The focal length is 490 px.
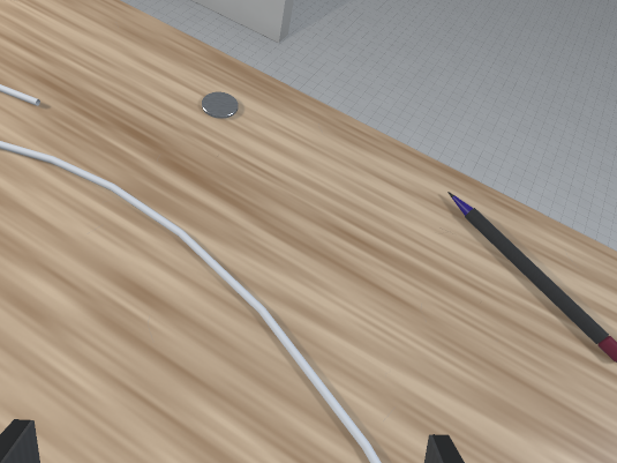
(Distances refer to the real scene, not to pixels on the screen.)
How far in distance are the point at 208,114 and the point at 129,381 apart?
154 mm

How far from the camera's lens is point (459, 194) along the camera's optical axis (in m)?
0.275

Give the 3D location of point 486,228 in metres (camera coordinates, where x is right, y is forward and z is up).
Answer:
(0.091, 0.255, 0.002)

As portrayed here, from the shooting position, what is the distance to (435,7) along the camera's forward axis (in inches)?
69.70

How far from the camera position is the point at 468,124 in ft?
4.644

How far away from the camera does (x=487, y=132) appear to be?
1409 millimetres

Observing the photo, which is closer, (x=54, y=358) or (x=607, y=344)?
(x=54, y=358)

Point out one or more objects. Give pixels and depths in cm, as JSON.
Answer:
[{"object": "pen", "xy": [543, 282], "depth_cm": 24.1}, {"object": "coin", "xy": [219, 105], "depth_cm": 27.9}]

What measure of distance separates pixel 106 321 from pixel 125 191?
6.9 centimetres

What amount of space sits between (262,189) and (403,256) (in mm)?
78

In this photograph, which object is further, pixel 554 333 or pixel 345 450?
pixel 554 333

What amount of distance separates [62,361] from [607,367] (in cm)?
23.4

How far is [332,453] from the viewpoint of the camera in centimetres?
18.3

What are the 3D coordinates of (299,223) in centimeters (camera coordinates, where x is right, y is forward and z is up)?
(-0.5, 24.3, 0.4)

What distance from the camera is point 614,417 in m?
0.213

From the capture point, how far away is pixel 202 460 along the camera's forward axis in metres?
0.173

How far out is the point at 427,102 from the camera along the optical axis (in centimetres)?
144.1
